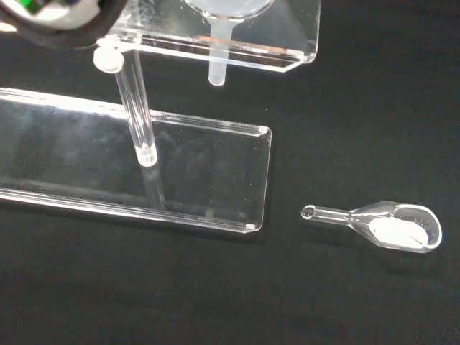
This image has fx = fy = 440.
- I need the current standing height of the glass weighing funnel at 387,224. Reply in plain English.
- Its top is 18 millimeters up.
